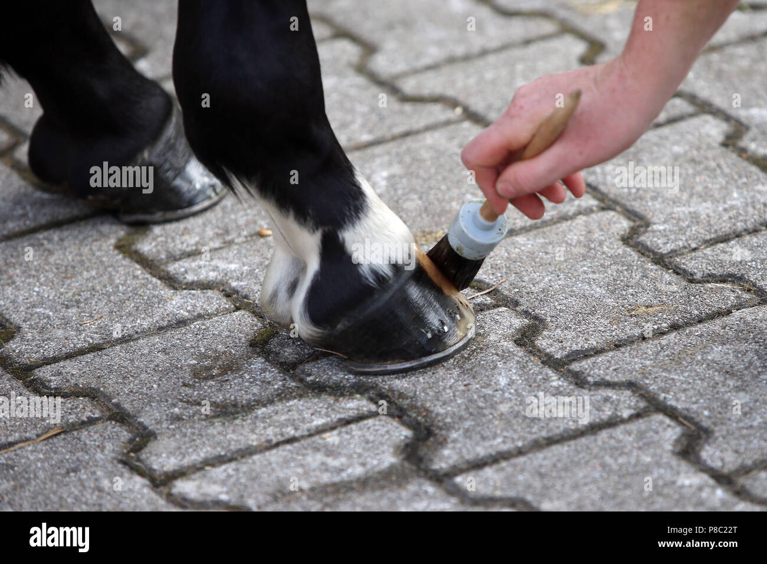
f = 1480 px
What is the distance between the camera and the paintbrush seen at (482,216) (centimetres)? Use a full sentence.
Measured from the camera, the paintbrush seen at (482,216) is 97.0 cm away.
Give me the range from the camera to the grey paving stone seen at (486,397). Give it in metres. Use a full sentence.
The grey paving stone seen at (486,397) lies at roughly 0.967 m from the camera.
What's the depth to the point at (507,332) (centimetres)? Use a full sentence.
The point at (507,332) sits 104.1 cm from the camera.
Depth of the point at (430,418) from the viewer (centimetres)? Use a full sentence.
The distance from the camera to the point at (430,418) is 95.5 cm.
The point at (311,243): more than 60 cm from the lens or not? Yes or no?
yes
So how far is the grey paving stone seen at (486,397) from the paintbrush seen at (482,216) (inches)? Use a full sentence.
A string stretched from the grey paving stone seen at (486,397) to the paintbrush seen at (482,216) would measure 4.7 in.
